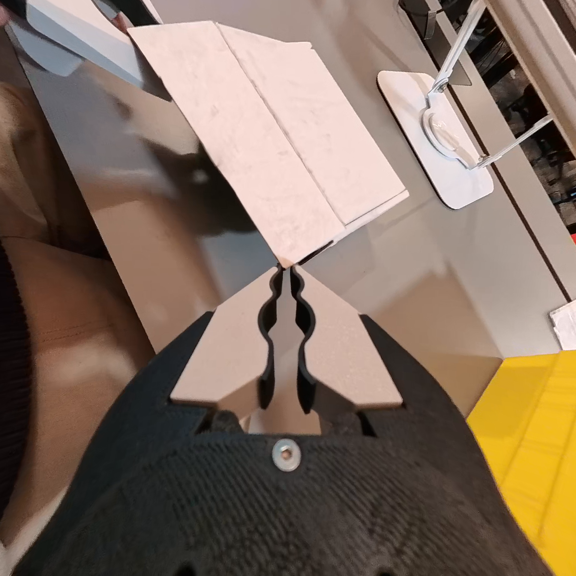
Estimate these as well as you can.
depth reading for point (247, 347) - 0.08 m
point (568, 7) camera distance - 0.20 m
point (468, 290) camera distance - 0.31 m
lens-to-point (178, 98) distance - 0.13 m
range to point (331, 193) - 0.15 m
